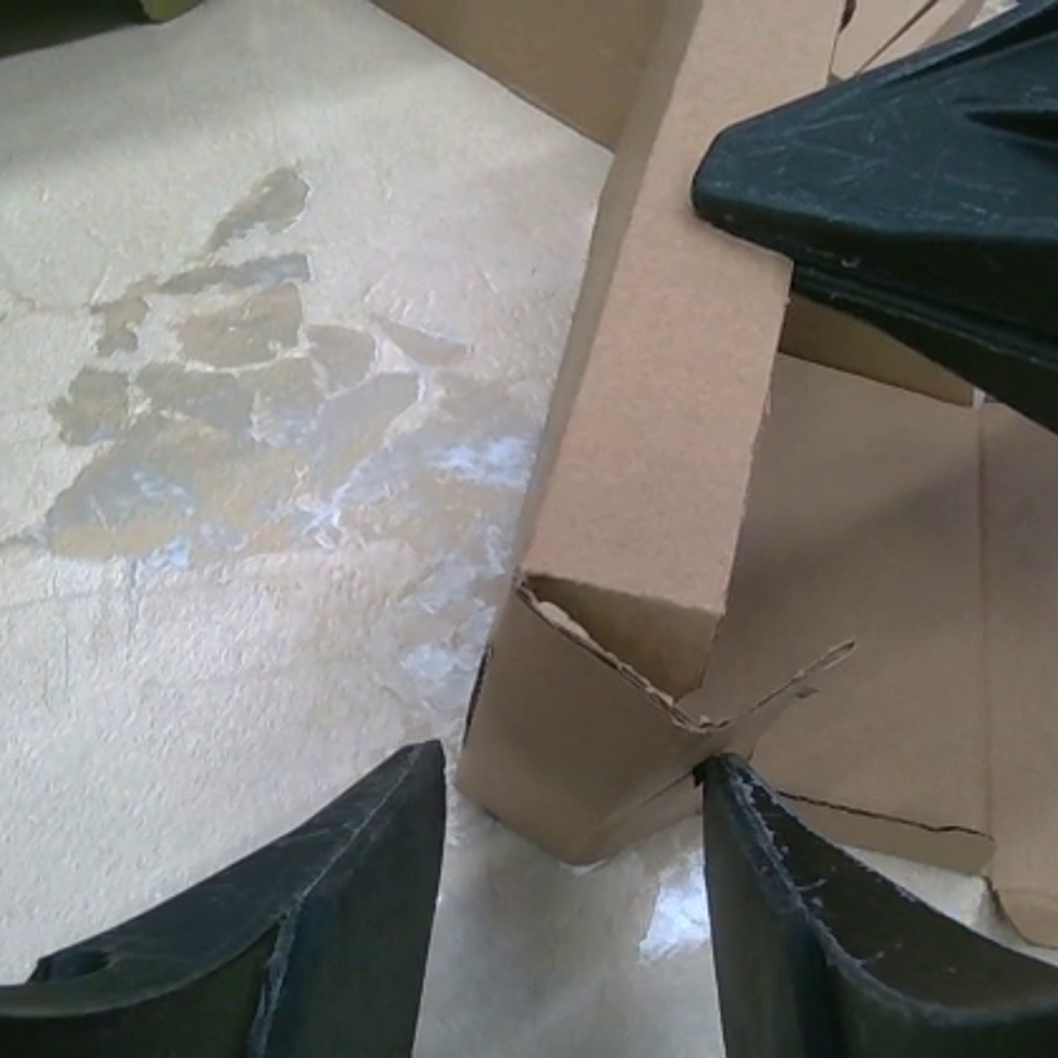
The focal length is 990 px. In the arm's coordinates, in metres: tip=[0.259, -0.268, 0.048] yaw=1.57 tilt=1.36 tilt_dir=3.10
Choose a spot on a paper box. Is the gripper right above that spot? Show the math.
Paper box: at (656, 429)
Going straight down, the gripper lands at: (574, 775)
Gap right in the image ≈ 0.002 m
Gap up in the image ≈ 0.024 m
Image right, in the arm's axes = (cos(yaw), sin(yaw)) = (cos(1.57), sin(1.57)) = (0.001, 1.000)
Image up, in the arm's axes = (-sin(yaw), cos(yaw)) = (-1.000, 0.001)
Move = gap right × image right + gap up × image up = 0.002 × (0.001, 1.000) + 0.024 × (-1.000, 0.001) = (-0.024, 0.002) m
New position = tip + move = (0.259, -0.268) + (-0.024, 0.002) = (0.235, -0.266) m
Distance to move = √((-0.024)² + 0.002²) = 0.024 m
Lined up (within 0.02 m)? 0.024 ≥ 0.02, so no
